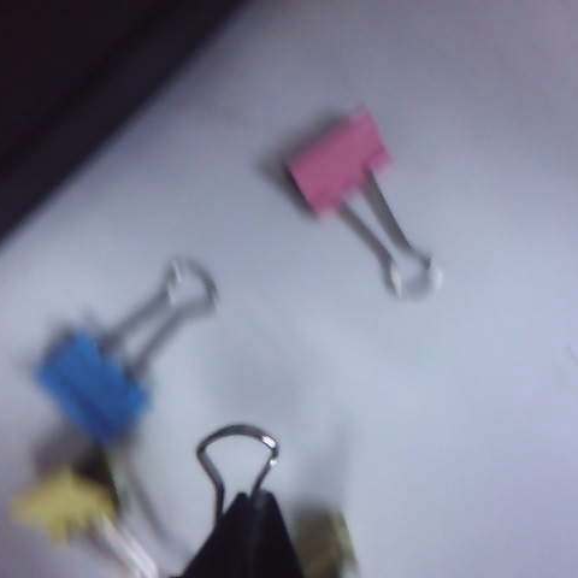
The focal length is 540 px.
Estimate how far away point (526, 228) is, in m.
0.151
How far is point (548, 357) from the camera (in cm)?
15.1
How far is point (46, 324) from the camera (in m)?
0.139
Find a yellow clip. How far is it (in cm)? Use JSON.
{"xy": [66, 505], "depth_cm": 12.3}
